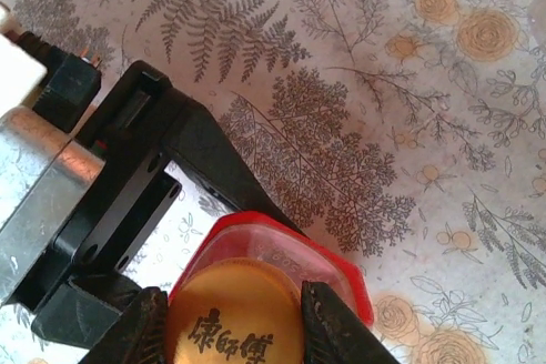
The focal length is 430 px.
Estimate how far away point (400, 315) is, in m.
0.28
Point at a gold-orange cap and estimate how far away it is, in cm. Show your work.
Position in the image: (235, 324)
Edges: (167, 336), (302, 336)
Size in pixels = 302 − 167 = 135 px
Real size ≈ 2.8 cm
Distance = focal length × real size / size in pixels = 430 × 2.8 / 135 = 8.9 cm
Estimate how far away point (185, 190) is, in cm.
32.7
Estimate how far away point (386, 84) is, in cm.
30.7
